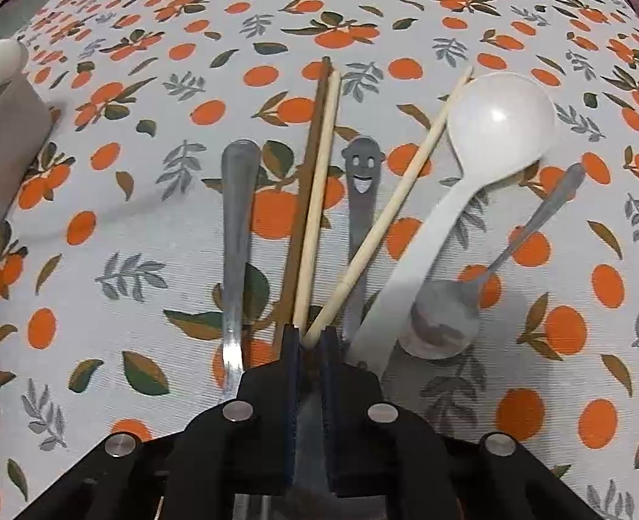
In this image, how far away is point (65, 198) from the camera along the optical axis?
180 mm

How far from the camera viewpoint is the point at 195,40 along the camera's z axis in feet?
0.78

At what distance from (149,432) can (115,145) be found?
0.531 ft

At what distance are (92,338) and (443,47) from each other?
261mm

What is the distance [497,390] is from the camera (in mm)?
122

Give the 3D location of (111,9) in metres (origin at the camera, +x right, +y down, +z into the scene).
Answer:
(-0.230, -0.275, 0.302)

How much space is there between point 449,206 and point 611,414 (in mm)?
115

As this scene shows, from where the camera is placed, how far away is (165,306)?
0.15 m

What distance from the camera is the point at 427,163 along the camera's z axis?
168 mm

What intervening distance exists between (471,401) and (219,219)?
129 millimetres

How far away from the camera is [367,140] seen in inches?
6.95

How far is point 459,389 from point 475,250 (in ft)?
0.19

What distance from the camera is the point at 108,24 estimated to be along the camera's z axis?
0.923 ft

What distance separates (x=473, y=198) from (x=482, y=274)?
0.121 ft

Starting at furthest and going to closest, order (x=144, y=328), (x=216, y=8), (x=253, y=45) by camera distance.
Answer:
(x=216, y=8), (x=253, y=45), (x=144, y=328)

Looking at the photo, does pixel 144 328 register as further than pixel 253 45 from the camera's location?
No

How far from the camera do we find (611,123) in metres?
0.17

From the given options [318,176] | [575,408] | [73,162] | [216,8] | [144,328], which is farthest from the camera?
[216,8]

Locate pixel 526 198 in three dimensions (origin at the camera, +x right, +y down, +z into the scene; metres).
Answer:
(0.097, -0.028, 0.156)

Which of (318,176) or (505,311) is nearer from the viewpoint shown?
(505,311)

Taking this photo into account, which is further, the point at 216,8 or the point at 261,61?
the point at 216,8

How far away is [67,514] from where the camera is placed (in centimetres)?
4.5

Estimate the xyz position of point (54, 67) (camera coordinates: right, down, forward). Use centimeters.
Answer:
(-25.1, -18.0, 25.8)
